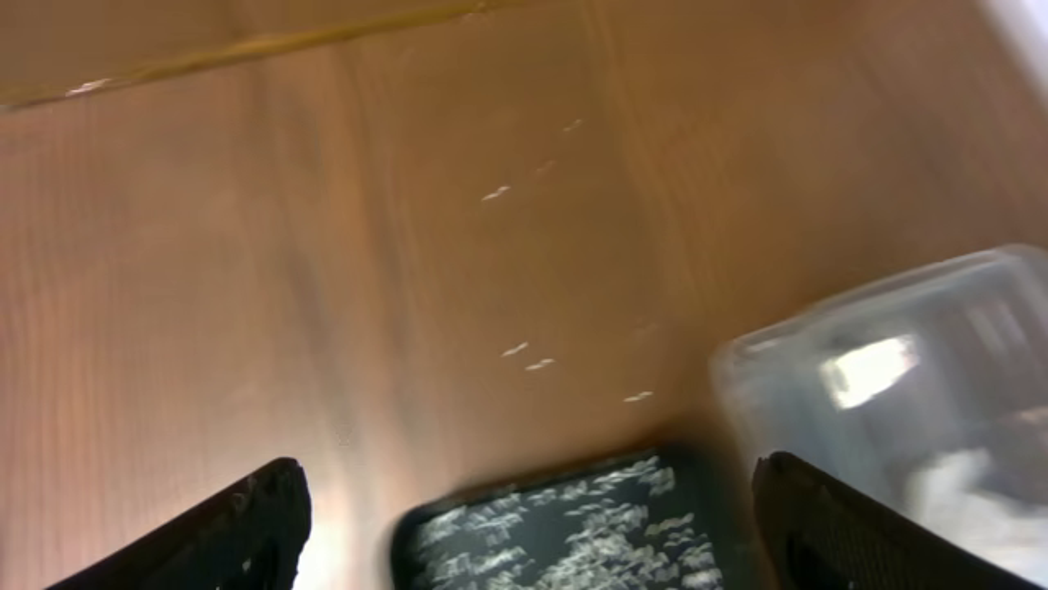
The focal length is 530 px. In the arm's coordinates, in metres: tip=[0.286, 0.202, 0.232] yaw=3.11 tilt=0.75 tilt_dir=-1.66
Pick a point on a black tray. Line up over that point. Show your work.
Black tray: at (624, 523)
Spot straight below the gripper: (504, 465)
Error right in the picture ≈ 0.073 m
Error up in the picture ≈ -0.034 m
Picture right, in the arm's axes = (cos(yaw), sin(yaw)) = (cos(3.11), sin(3.11)) = (-1.000, 0.032)
Picture up, in the arm's axes = (-sin(yaw), cos(yaw)) = (-0.032, -1.000)
Move = error right × picture right + error up × picture up = 0.073 × (-1.000, 0.032) + (-0.034) × (-0.032, -1.000) = (-0.072, 0.036) m
Target = tip + move = (0.286, 0.202) + (-0.072, 0.036) = (0.214, 0.238) m
Length of the move = √((-0.072)² + 0.036²) = 0.080 m
Lined up already (within 0.02 m)? 0.080 ≥ 0.02, so no
